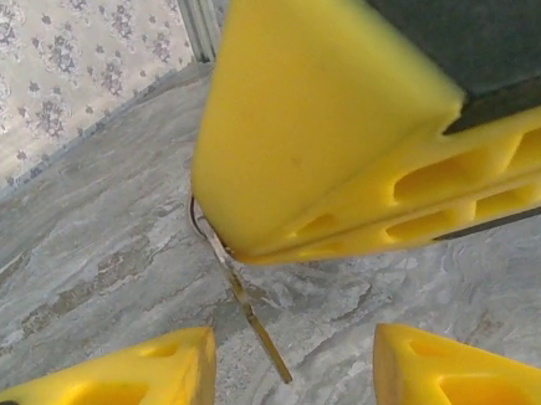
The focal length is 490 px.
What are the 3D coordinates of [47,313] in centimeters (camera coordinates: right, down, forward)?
(-17.7, 8.8, 39.8)

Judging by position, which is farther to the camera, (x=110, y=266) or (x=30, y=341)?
(x=110, y=266)

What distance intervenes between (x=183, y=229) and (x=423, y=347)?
0.381 metres

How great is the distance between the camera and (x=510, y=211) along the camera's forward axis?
2.79 inches

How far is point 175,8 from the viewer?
0.791m

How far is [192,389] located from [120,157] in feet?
1.761

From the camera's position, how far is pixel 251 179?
6.1 cm

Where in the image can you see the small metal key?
(245, 303)

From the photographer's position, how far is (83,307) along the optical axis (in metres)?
0.394

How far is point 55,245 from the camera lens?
469 mm

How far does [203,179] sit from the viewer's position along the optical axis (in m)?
0.068

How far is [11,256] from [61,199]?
0.086 m

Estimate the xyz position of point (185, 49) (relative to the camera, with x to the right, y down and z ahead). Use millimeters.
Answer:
(-145, -264, 826)

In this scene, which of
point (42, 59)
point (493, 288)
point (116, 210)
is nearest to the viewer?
point (493, 288)

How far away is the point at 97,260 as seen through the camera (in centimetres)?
43.8

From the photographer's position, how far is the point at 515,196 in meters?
0.069

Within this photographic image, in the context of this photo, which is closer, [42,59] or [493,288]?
[493,288]

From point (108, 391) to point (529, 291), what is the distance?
1.017ft
